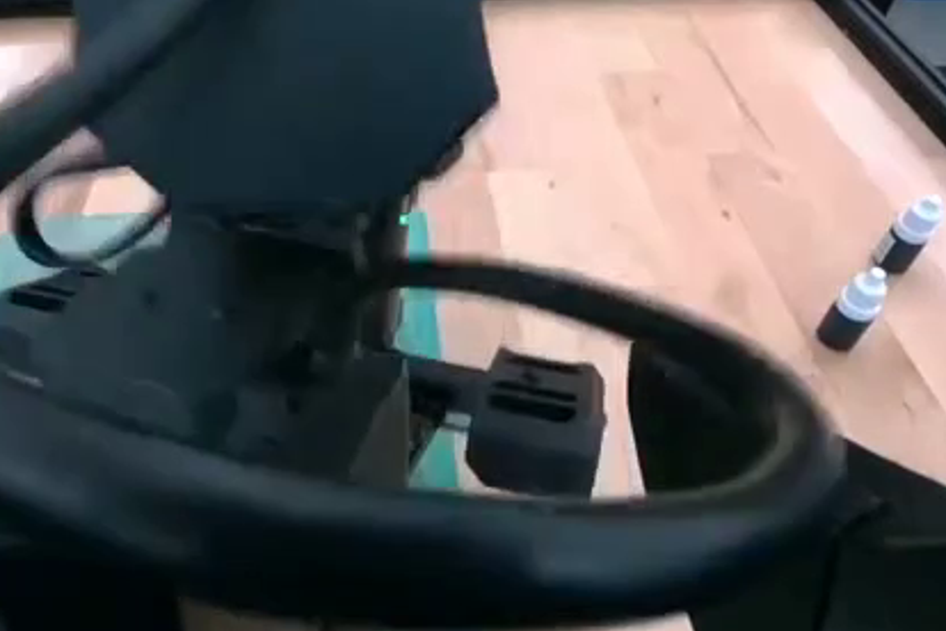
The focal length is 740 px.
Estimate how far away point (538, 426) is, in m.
0.182
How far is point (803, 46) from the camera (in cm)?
55.1
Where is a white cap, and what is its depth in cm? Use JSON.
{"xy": [864, 296], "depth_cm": 34.0}
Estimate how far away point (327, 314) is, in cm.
14.3
